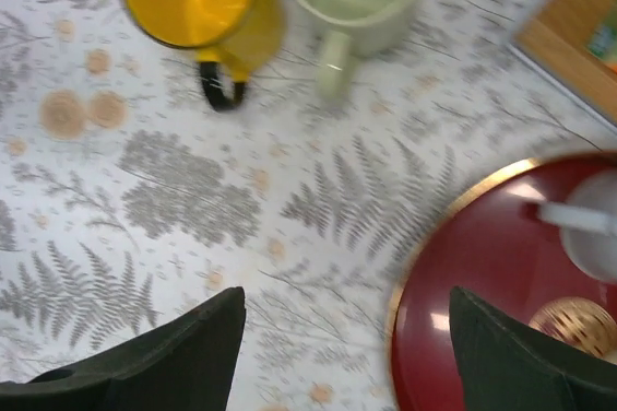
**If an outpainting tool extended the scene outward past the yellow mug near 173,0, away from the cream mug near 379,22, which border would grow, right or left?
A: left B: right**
A

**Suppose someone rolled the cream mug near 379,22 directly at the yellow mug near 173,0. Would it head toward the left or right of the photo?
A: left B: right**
A

